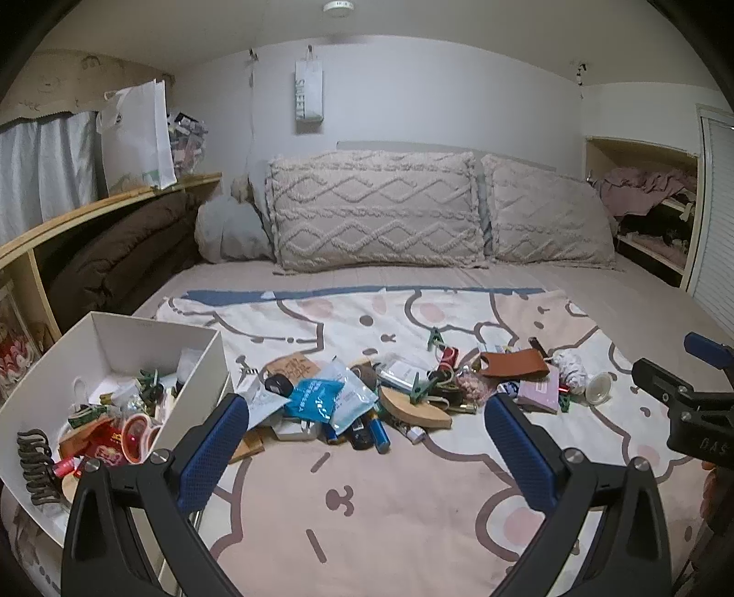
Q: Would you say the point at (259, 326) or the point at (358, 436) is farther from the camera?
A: My answer is the point at (259, 326).
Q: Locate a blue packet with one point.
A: (317, 397)
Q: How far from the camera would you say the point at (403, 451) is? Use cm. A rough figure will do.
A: Estimated at 30 centimeters.
